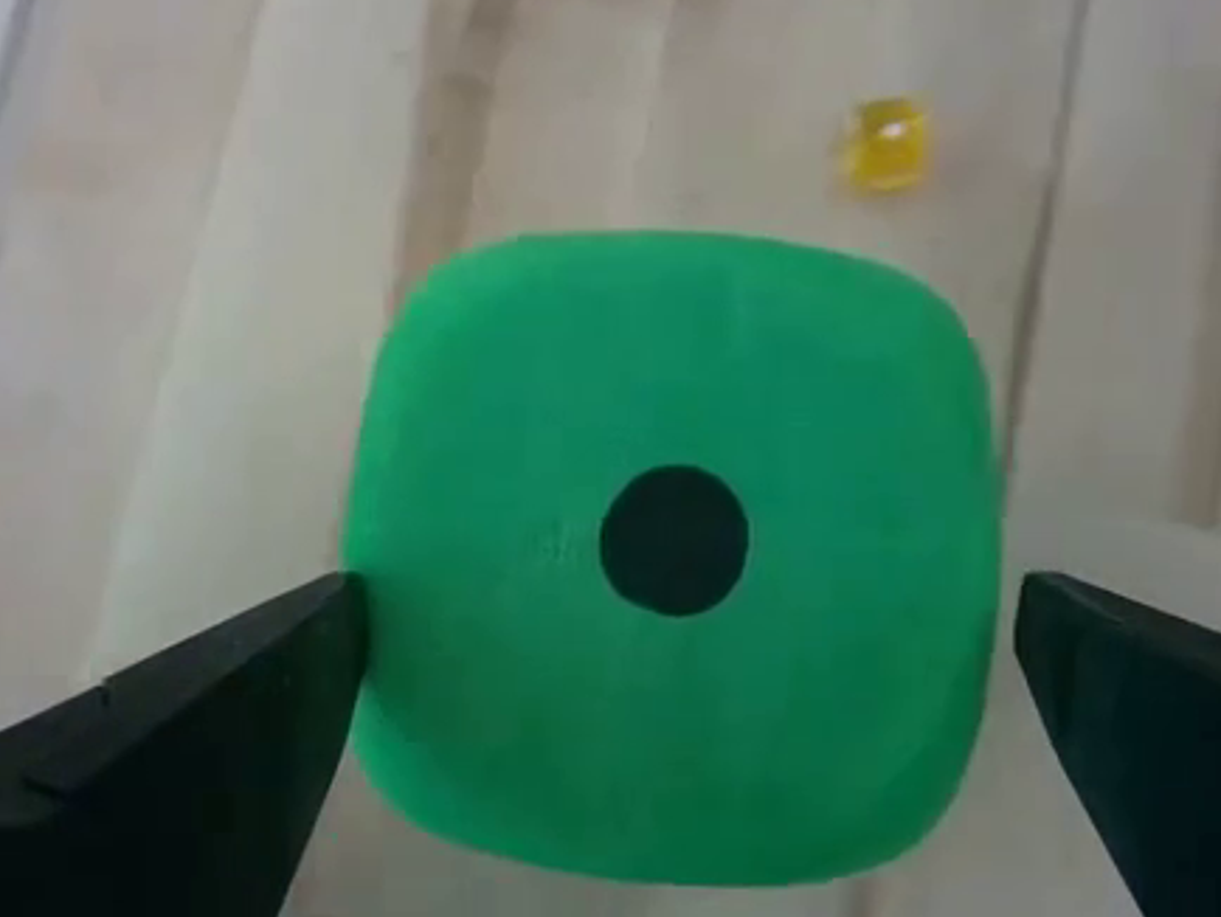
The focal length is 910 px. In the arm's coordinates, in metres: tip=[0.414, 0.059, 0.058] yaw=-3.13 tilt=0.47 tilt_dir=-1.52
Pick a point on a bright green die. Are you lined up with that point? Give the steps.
Bright green die: pixel (665, 552)
Spot straight below the gripper: (700, 605)
Offset right in the image ≈ -0.004 m
Offset up in the image ≈ 0.006 m
Image right, in the arm's axes = (cos(yaw), sin(yaw)) = (cos(-3.13), sin(-3.13)) = (-1.000, -0.012)
Image up, in the arm's axes = (-sin(yaw), cos(yaw)) = (0.012, -1.000)
Move = offset right × image right + offset up × image up = -0.004 × (-1.000, -0.012) + 0.006 × (0.012, -1.000) = (0.004, -0.006) m
Goal = tip + move = (0.414, 0.059) + (0.004, -0.006) = (0.418, 0.053) m
Distance to move = √(0.004² + (-0.006)²) = 0.007 m
Lined up (within 0.02 m)? 0.007 < 0.02, so yes
